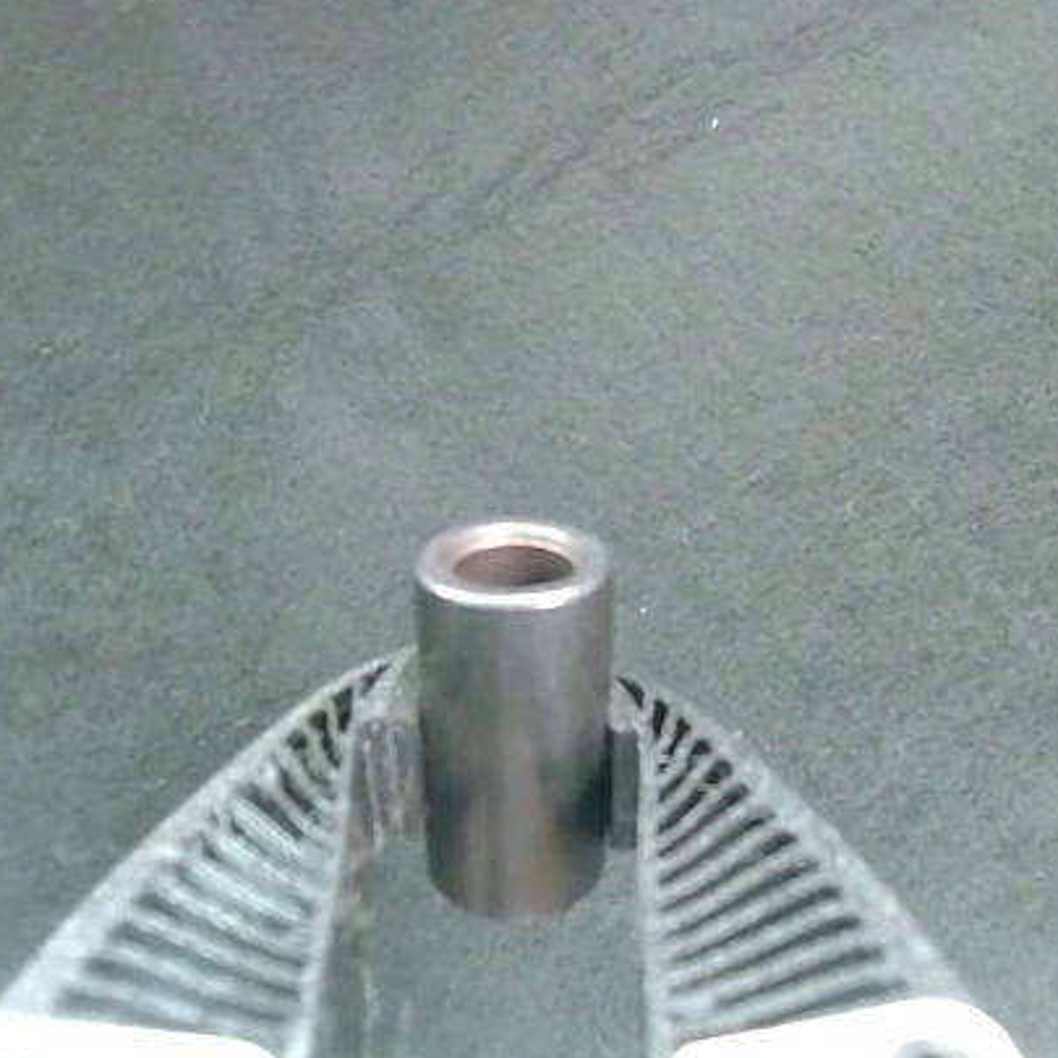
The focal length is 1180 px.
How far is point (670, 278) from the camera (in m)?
0.219
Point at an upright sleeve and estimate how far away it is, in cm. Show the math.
Pixel: (513, 711)
Edges: (422, 723), (610, 714)
Size in pixels = sqrt((610 - 422)**2 + (723 - 714)**2) = 188 px
True size ~ 1.8 cm
Depth = focal length * true size / size in pixels = 1180 * 1.8 / 188 = 11.3 cm
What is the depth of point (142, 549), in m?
0.199
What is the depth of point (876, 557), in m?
0.191
